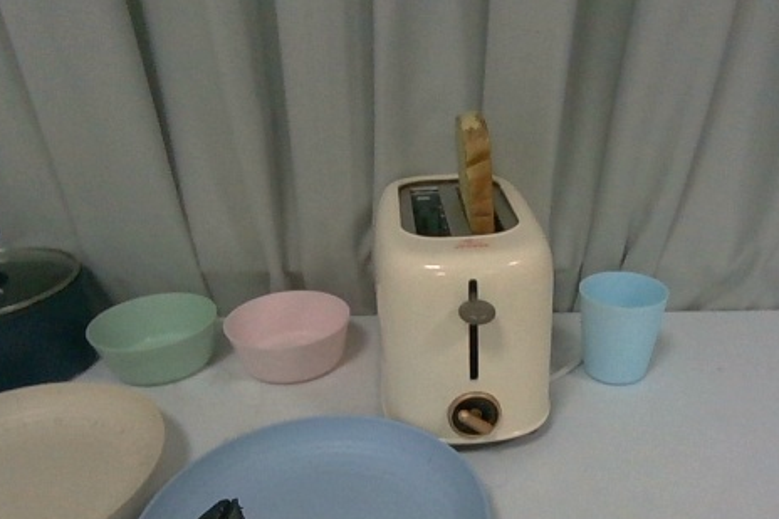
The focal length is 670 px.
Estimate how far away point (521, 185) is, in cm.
61.7
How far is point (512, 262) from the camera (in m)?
0.455
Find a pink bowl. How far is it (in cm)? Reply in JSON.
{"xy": [272, 319], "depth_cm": 67.7}
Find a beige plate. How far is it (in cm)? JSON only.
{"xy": [15, 479], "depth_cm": 50.1}
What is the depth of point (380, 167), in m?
0.610
